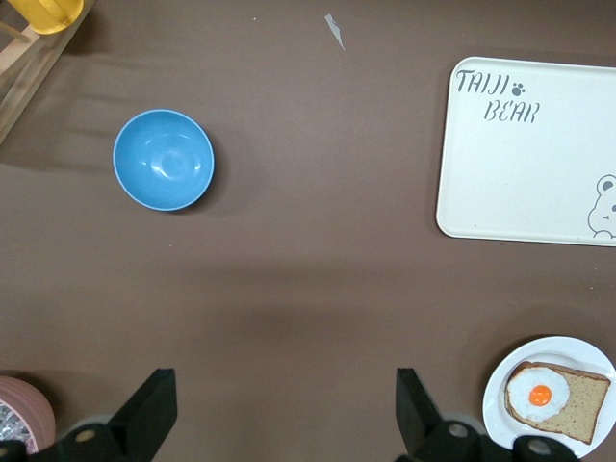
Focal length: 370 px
depth order the spot at [474, 442] vs the spot at [50, 219] - farther: spot at [50, 219]
depth to the spot at [80, 435] (centimeters): 10.2
3D dist the spot at [80, 435] to the spot at [50, 219] (centimeters): 56.0
distance between the spot at [320, 193] and the spot at [474, 442] (centimeters): 47.7
the spot at [370, 320] z distance from camera (centimeters): 58.8
the spot at [370, 320]–the spot at [476, 170] distance (centimeters): 28.3
the spot at [476, 170] depth value (centimeters): 56.4
measured depth of the spot at [394, 449] (centimeters): 61.8
